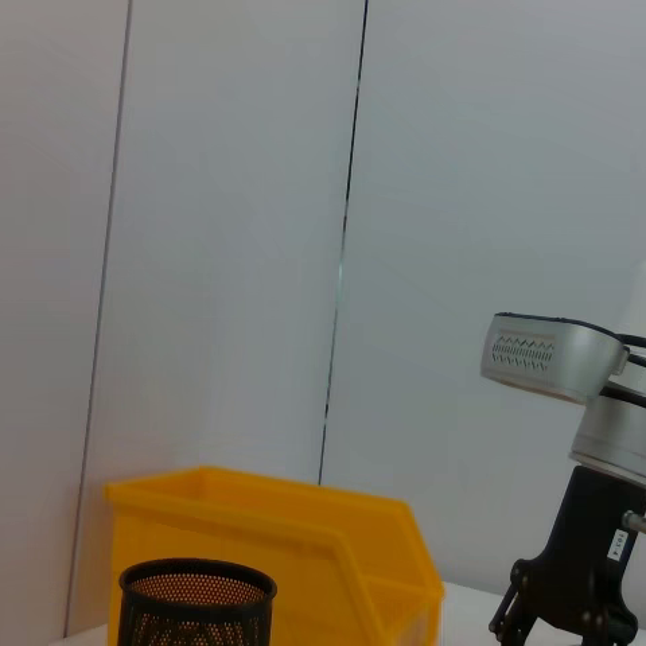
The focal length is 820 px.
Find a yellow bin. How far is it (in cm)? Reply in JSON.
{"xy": [346, 559], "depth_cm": 50.5}
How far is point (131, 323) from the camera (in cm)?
65.7
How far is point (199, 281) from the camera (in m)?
0.734
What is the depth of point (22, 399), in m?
0.563
